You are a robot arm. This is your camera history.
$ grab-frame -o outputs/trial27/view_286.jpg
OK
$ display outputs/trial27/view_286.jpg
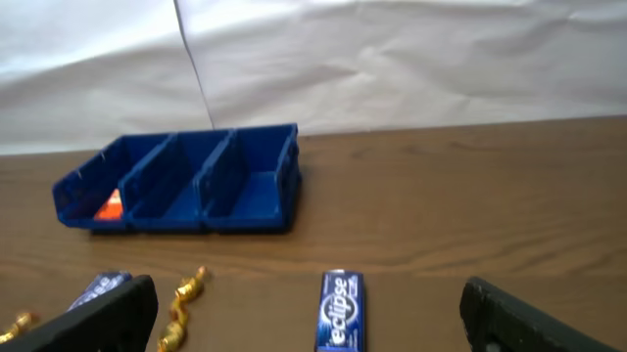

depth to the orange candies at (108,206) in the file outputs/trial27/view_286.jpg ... 44.2 centimetres
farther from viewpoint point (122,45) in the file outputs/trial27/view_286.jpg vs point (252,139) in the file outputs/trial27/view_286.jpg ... point (122,45) in the file outputs/trial27/view_286.jpg
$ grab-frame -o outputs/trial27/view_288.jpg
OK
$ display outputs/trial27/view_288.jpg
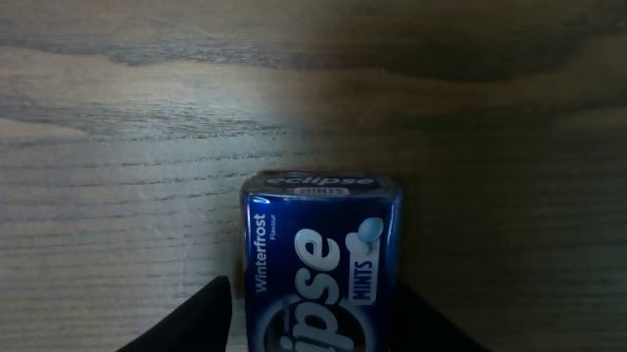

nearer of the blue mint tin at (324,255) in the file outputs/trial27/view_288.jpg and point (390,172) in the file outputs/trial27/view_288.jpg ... the blue mint tin at (324,255) in the file outputs/trial27/view_288.jpg
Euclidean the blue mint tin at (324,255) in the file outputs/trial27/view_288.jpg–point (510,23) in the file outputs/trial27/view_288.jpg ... 8.2 centimetres
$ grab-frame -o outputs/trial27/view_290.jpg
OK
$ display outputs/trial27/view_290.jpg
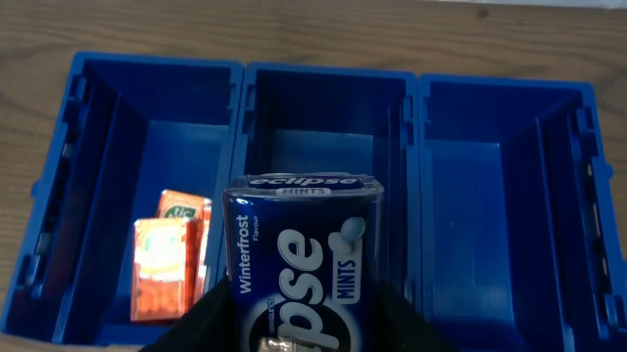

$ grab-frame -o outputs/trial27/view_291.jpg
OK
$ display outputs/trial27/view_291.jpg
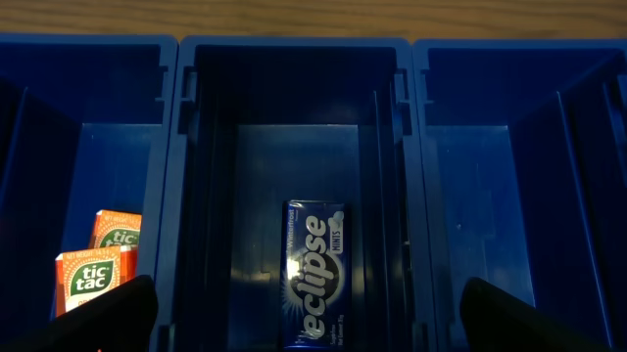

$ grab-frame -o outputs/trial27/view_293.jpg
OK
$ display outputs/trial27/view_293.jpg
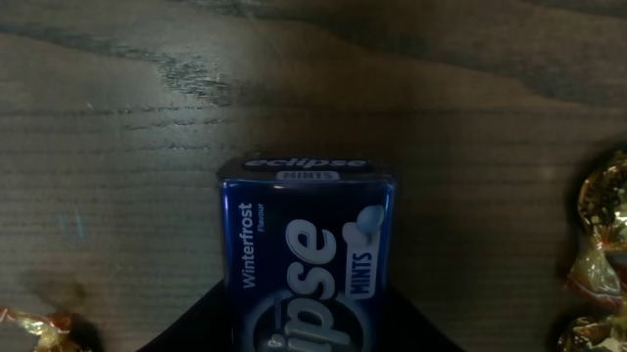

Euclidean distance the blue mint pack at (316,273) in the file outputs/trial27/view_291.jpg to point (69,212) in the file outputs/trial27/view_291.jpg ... 15.0 centimetres
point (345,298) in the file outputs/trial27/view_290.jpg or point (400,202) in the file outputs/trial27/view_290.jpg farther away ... point (400,202) in the file outputs/trial27/view_290.jpg
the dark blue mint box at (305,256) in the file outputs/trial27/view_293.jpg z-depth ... 6.9 centimetres
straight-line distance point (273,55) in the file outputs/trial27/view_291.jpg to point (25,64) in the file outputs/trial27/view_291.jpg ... 11.3 centimetres
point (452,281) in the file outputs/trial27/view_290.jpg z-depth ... 23.2 centimetres
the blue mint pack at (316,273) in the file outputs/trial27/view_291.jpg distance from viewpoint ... 16.8 centimetres
